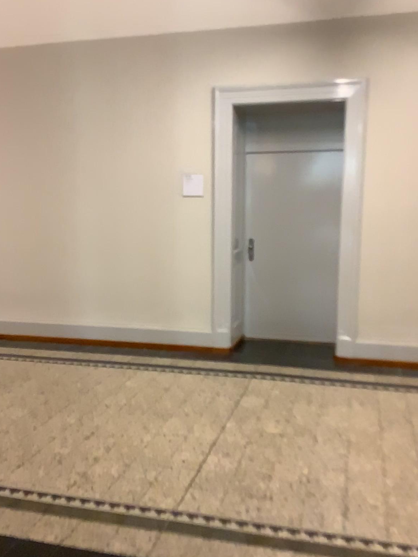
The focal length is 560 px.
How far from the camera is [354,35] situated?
16.3 ft

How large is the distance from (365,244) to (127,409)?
8.19ft

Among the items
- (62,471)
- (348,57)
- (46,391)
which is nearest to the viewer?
(62,471)

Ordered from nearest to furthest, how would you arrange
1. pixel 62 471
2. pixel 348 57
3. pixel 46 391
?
pixel 62 471, pixel 46 391, pixel 348 57

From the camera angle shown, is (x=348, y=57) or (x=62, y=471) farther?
(x=348, y=57)

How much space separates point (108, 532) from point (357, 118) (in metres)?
3.84

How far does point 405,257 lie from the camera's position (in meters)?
4.92

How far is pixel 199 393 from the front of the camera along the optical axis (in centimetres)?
442

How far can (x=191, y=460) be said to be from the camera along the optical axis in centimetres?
330

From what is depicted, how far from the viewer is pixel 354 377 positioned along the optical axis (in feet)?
15.8

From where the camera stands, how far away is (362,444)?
351 cm

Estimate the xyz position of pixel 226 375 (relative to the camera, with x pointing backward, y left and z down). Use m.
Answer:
(-4.94, -0.15, 0.85)

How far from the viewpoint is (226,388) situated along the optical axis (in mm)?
4561

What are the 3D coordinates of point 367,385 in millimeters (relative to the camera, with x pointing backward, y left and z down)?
(-4606, -1296, 877)

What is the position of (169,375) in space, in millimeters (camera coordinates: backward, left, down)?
(-4926, 340, 844)

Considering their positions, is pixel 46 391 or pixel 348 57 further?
pixel 348 57

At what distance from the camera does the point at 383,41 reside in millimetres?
4822

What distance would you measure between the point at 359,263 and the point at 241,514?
282 cm

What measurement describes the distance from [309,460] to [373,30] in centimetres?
368

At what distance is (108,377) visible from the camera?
15.8ft

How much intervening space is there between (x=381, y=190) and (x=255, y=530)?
326 centimetres

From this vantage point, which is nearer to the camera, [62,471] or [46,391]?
[62,471]

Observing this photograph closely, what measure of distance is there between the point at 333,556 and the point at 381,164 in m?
3.42
